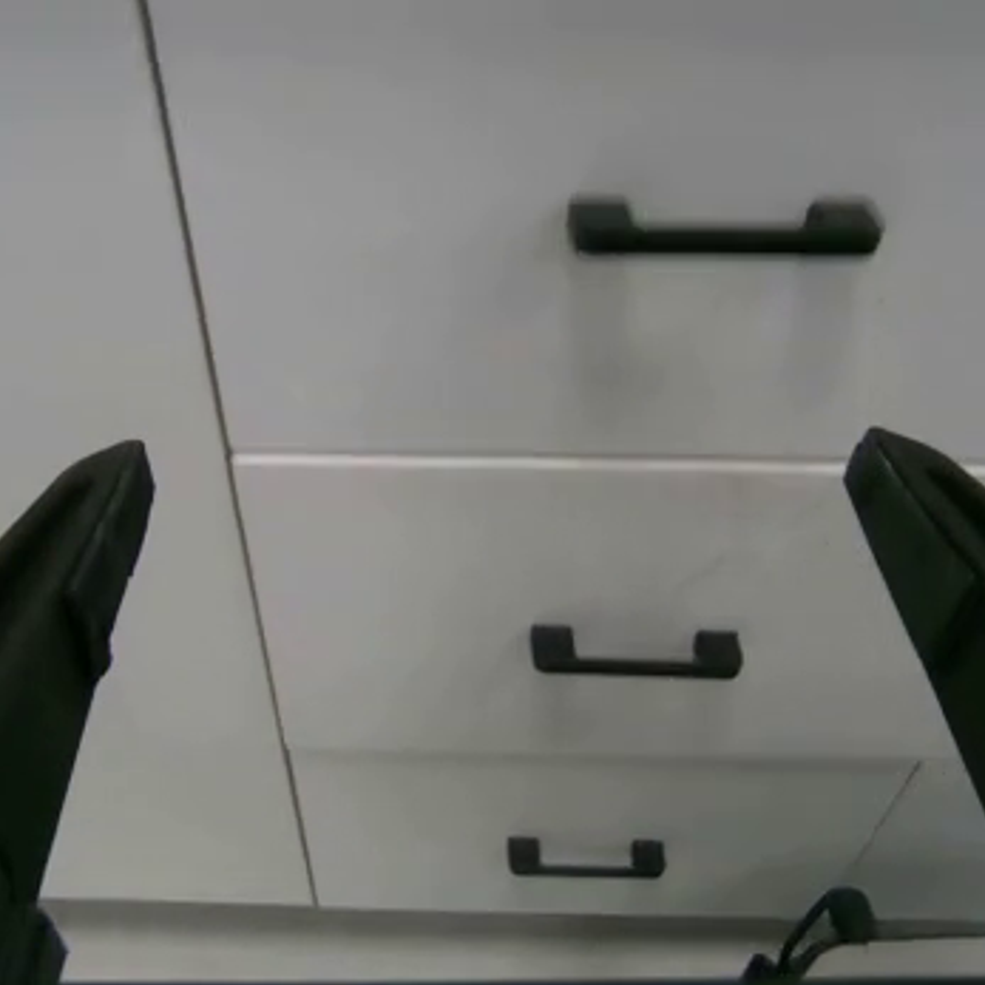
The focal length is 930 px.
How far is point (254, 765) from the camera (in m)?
0.540
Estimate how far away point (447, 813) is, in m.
0.575
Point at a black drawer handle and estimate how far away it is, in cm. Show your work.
Position in the image: (835, 231)
Endpoints: (568, 225), (881, 229)
Span in pixels = sqrt((881 - 568)**2 + (229 - 225)**2) = 313 px
Physical span ~ 10.4 cm
Distance = focal length * physical span / span in pixels = 930 * 10.4 / 313 = 30.9 cm
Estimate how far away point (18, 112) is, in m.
0.302
